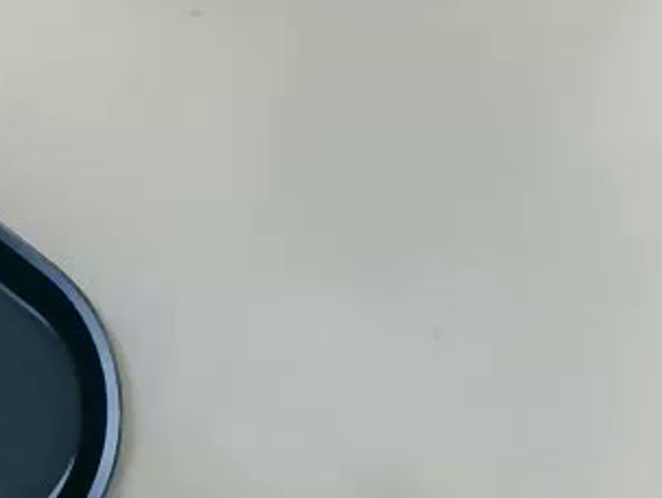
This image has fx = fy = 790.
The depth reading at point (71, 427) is 0.232 meters.
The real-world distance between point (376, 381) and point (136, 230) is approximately 0.093 meters.
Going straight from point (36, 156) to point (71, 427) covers 0.094 meters.
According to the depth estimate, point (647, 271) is 0.280 meters from the camera.
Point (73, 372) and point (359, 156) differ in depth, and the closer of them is point (73, 372).
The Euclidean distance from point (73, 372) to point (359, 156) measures 0.121 meters.
